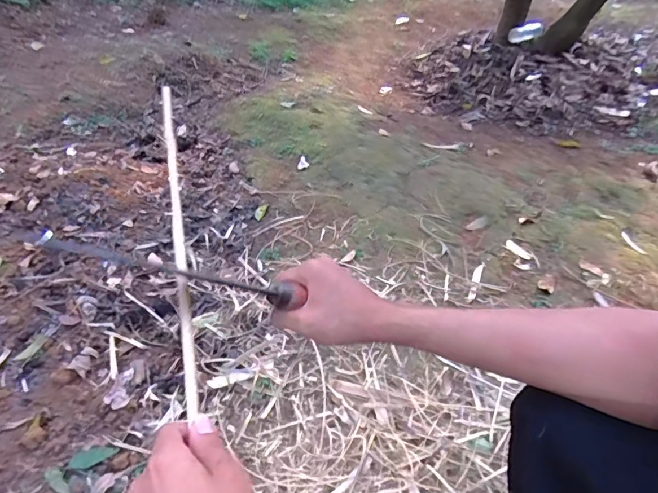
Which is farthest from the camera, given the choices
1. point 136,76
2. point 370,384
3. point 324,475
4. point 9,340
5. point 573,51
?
point 136,76

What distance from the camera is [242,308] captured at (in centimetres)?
116.5

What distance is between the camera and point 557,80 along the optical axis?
1.960m

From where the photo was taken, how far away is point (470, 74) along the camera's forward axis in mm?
2180

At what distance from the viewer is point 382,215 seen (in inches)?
52.70

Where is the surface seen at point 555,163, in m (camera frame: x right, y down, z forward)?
(0.782, -0.285, 1.565)

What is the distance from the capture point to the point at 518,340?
37.8cm

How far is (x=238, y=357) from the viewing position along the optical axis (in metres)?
1.035

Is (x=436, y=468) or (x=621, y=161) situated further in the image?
(x=621, y=161)

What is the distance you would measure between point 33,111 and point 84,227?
1.383m

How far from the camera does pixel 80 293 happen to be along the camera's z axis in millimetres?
1220

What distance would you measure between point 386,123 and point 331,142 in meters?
0.351

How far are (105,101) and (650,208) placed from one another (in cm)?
247.0

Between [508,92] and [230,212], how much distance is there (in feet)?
4.445

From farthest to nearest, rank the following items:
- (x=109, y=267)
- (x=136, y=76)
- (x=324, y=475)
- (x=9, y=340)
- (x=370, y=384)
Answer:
1. (x=136, y=76)
2. (x=109, y=267)
3. (x=9, y=340)
4. (x=370, y=384)
5. (x=324, y=475)

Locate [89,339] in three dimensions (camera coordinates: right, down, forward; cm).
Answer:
(-58.4, 22.8, 110.5)

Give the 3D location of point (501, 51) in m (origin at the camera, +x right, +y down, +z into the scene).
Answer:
(0.839, -0.948, 2.199)

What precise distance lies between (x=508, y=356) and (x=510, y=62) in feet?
6.748

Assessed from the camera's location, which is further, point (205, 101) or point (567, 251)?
point (205, 101)

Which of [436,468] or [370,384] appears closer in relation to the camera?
[436,468]

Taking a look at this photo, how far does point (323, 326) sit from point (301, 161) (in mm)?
1296

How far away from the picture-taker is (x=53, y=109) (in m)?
2.397

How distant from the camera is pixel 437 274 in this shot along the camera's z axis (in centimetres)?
116.3
